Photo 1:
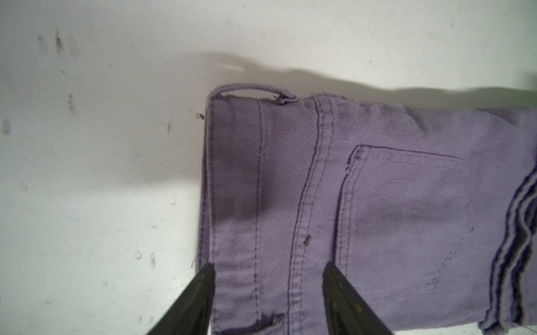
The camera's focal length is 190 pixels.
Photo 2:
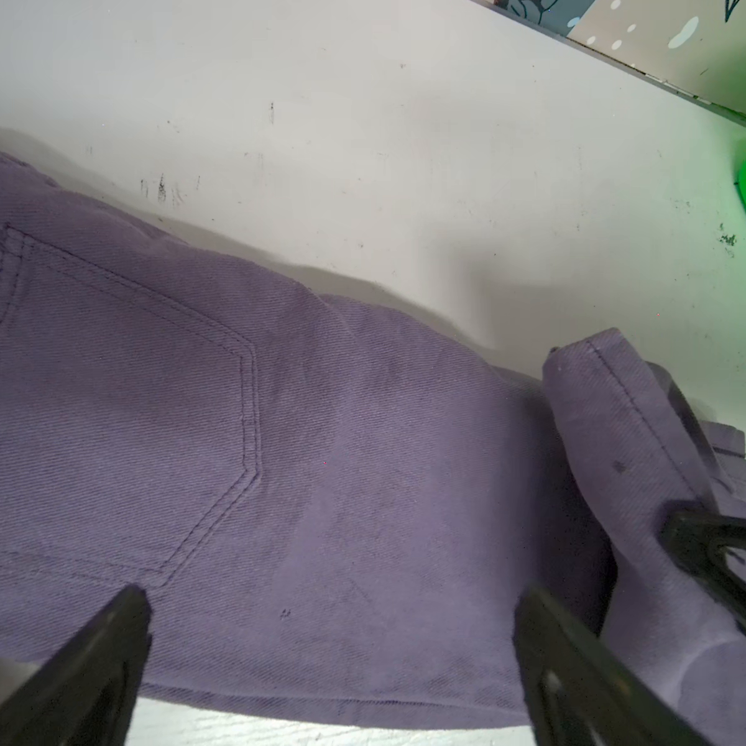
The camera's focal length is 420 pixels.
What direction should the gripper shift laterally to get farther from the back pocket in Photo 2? right
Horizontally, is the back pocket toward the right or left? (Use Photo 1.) right
